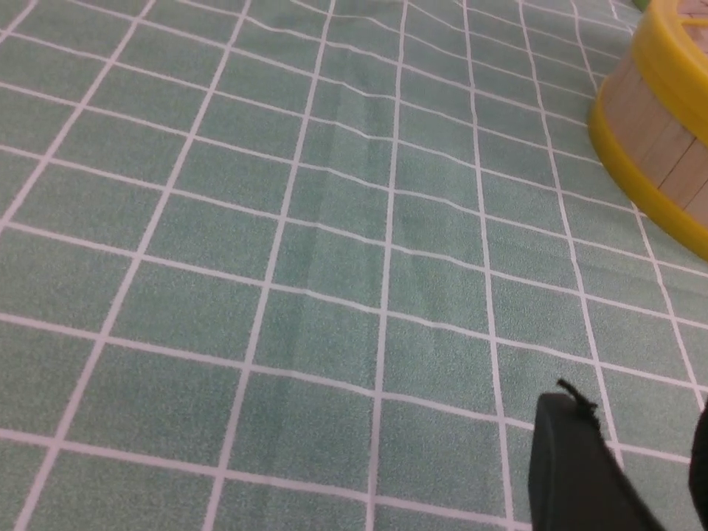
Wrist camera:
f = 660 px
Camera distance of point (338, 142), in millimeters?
~336 mm
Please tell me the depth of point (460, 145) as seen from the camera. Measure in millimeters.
~365 mm
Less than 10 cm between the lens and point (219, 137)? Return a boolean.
False
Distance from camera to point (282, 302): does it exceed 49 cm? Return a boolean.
False
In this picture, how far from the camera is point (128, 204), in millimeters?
~267 mm
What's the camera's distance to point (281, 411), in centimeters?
~22.1 cm
